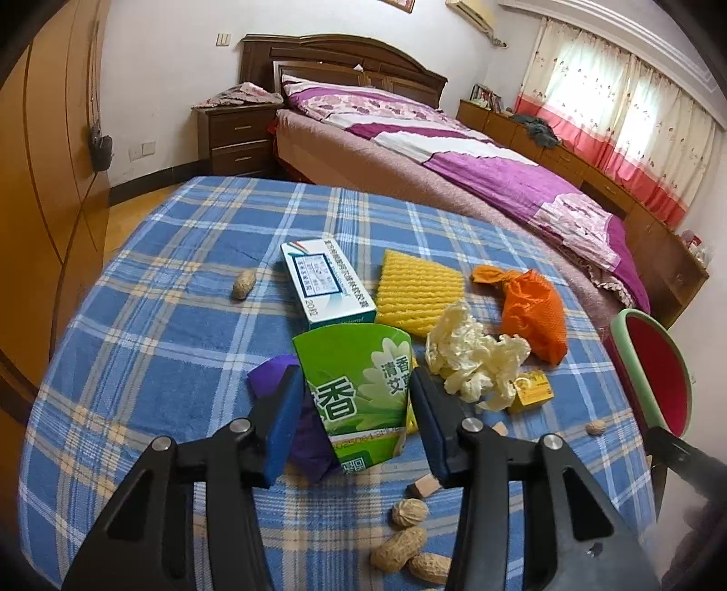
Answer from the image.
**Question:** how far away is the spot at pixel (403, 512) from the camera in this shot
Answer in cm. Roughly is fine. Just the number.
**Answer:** 11

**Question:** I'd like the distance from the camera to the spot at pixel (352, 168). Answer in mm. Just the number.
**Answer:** 1033

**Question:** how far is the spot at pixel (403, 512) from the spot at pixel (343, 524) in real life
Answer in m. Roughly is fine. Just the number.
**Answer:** 0.03

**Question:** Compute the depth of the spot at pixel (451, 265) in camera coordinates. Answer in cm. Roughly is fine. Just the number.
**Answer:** 29

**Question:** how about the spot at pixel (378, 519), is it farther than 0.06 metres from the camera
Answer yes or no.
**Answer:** yes

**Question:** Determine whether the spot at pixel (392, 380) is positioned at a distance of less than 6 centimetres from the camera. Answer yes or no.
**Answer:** no

